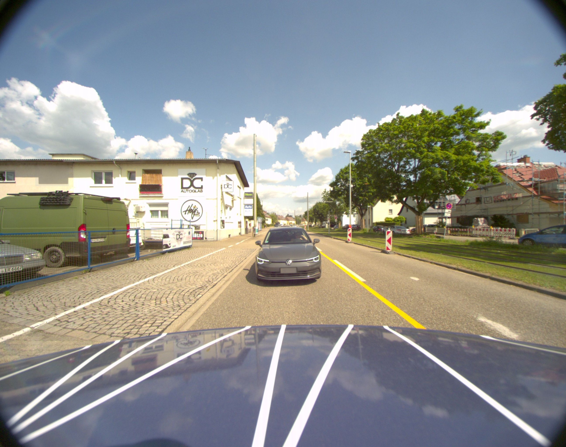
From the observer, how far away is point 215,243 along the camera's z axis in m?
16.8

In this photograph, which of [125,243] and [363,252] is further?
[363,252]

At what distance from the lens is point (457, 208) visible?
33563 mm

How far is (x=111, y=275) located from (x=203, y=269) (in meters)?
2.69

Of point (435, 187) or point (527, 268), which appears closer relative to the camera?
point (527, 268)

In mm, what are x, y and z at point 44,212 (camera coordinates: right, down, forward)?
(-8022, -460, 6653)

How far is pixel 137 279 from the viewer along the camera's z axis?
19.3 ft

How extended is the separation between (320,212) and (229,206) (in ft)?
203

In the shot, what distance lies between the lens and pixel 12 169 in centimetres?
1792

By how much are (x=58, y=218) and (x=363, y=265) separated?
35.4ft

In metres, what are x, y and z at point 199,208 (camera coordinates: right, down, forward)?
(-7.62, -1.59, 17.87)

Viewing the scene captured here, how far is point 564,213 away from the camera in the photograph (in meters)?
20.1

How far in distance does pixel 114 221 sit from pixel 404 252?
45.0ft

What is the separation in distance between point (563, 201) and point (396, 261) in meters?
29.2

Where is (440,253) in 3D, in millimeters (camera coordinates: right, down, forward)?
(8636, 1552, 11003)

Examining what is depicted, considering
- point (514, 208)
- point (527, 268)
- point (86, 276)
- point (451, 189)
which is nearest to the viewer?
point (86, 276)

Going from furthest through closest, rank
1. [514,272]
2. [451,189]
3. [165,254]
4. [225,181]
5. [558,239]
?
[451,189] → [225,181] → [558,239] → [165,254] → [514,272]

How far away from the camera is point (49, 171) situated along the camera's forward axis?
58.9 feet

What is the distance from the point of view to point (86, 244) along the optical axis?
681cm

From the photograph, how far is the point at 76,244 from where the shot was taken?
6.59m

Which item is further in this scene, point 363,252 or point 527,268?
point 363,252

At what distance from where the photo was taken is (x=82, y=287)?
16.9 ft

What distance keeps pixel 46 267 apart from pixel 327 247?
41.3ft
